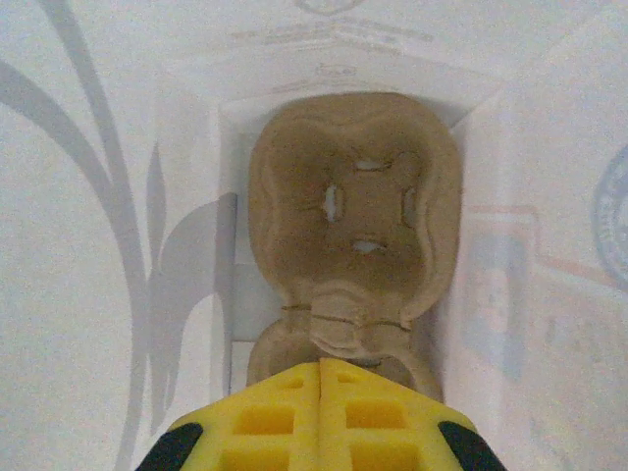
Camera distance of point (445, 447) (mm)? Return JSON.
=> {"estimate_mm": 56}
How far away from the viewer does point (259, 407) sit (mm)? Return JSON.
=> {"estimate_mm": 71}
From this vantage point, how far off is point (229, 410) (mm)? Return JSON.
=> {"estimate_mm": 68}
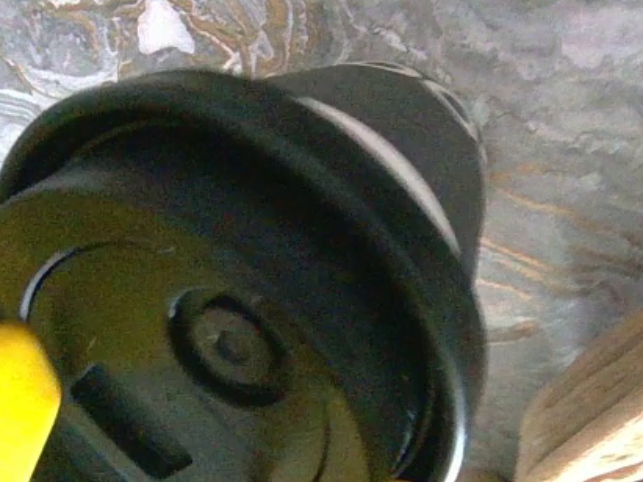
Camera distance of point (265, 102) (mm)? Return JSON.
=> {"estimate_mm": 79}
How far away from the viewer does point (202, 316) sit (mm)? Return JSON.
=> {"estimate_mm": 79}
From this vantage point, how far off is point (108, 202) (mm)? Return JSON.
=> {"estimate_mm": 74}
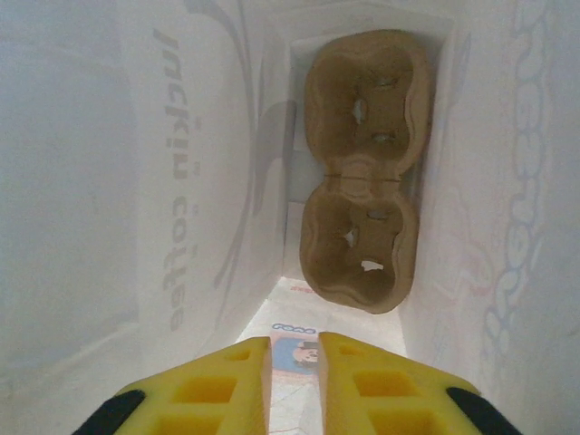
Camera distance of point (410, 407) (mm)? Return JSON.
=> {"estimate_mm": 59}
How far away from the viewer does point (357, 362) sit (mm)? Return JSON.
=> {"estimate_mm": 74}
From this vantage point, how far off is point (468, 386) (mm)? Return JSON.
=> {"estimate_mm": 64}
